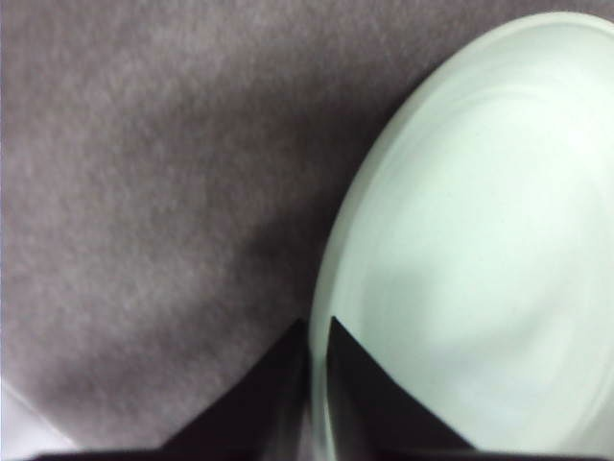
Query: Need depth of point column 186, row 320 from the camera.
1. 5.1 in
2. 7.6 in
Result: 1. 5.1 in
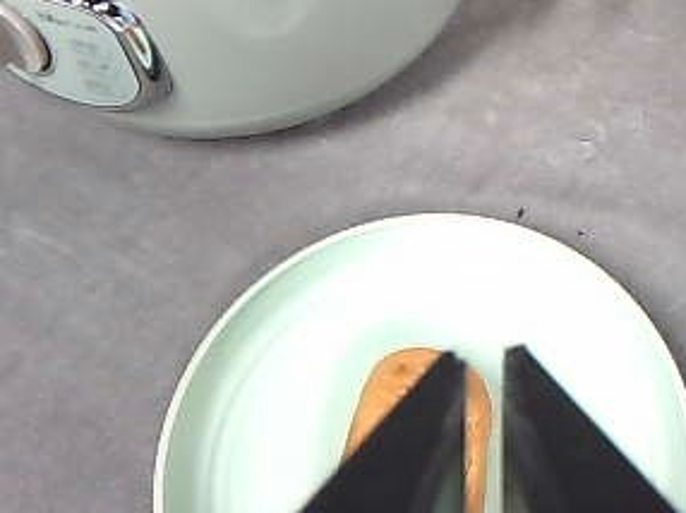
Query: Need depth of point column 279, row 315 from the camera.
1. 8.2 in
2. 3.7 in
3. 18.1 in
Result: 3. 18.1 in
